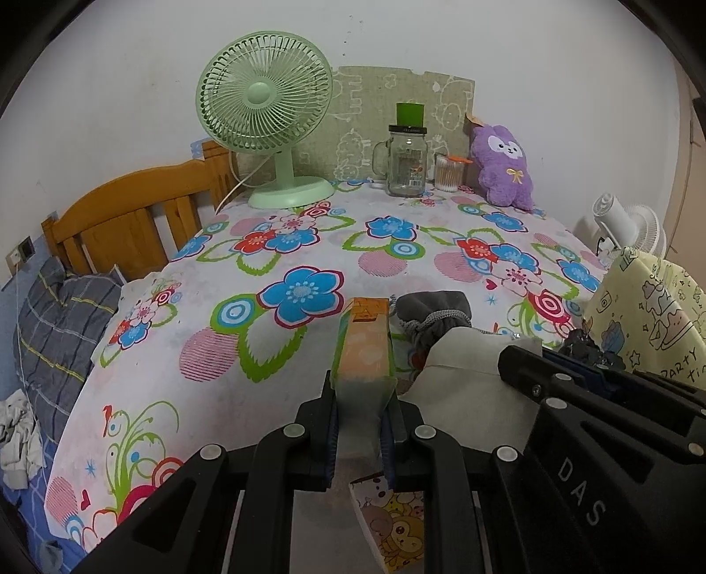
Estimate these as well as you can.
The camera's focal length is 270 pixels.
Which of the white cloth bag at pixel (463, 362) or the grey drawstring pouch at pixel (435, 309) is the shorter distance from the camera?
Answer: The white cloth bag is closest.
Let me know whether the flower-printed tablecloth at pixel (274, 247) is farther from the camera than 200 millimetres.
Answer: Yes
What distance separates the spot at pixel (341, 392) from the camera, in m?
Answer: Roughly 0.096 metres from the viewpoint.
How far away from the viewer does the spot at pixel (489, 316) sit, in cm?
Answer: 23.0 centimetres, roughly.
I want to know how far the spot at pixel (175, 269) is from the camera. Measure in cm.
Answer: The camera is 30.8 centimetres from the spot at pixel (175, 269).
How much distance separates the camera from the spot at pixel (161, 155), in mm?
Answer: Roughly 494 millimetres.
